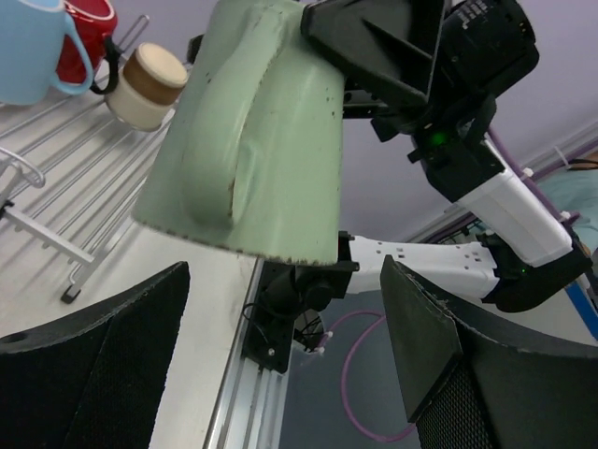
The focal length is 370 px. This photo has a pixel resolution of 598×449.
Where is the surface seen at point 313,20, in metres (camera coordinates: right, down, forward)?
(0.003, -0.082, 0.143)

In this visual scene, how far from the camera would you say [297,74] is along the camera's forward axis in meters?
0.145

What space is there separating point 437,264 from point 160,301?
0.403m

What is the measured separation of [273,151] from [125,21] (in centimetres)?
62.1

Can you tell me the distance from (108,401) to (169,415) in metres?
0.322

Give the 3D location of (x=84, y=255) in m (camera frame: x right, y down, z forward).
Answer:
(-0.188, 0.024, 0.309)

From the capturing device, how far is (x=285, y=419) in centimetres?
45.1

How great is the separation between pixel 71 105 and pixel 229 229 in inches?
18.35

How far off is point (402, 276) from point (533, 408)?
6.8 cm

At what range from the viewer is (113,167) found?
47.0 centimetres

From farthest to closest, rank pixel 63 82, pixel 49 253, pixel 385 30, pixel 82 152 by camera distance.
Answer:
pixel 82 152, pixel 63 82, pixel 49 253, pixel 385 30

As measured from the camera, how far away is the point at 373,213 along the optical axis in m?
0.795

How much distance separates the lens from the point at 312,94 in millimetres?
149

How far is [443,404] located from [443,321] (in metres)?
0.022

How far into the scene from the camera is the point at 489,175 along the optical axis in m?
0.336

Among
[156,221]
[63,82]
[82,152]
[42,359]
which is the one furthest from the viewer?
[82,152]

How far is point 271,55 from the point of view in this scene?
0.431 ft

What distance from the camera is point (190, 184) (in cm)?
12.1

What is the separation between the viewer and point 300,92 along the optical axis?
145mm

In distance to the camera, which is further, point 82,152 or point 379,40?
point 82,152

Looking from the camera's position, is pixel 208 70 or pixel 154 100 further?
pixel 154 100

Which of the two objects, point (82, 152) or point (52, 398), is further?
point (82, 152)

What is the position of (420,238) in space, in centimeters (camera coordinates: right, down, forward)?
(24.5, 2.3, 76.9)
